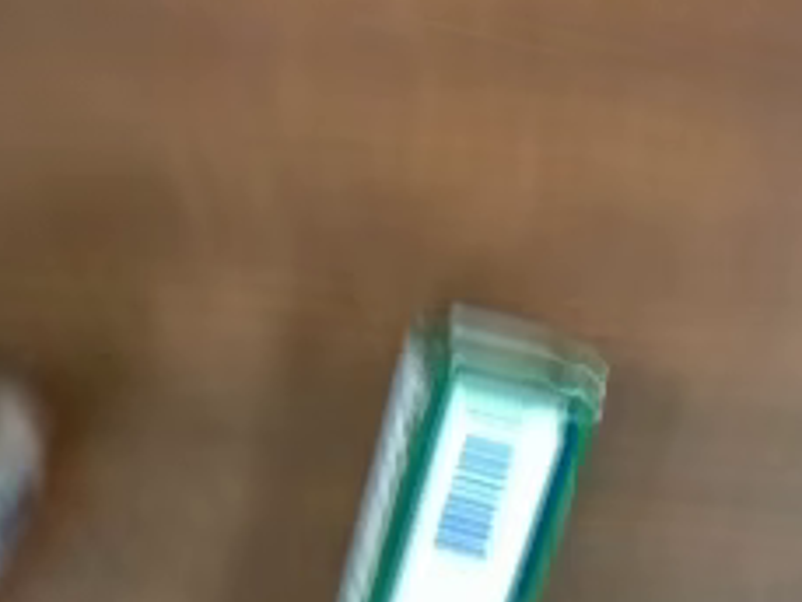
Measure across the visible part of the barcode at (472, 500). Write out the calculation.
Actual size ≈ 1.8 cm
Edges: (459, 551), (490, 440)
Size in pixels = √((490 − 459)² + (551 − 440)²) = 115 px
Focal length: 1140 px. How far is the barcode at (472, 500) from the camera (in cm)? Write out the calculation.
Distance = focal length × actual size / size in pixels = 1140 × 1.8 / 115 = 17.8 cm
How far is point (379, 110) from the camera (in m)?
0.188
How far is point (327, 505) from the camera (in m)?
0.205
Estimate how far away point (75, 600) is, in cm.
21.1
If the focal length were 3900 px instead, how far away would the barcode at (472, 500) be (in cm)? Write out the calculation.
Distance = focal length × actual size / size in pixels = 3900 × 1.8 / 115 = 61.0 cm
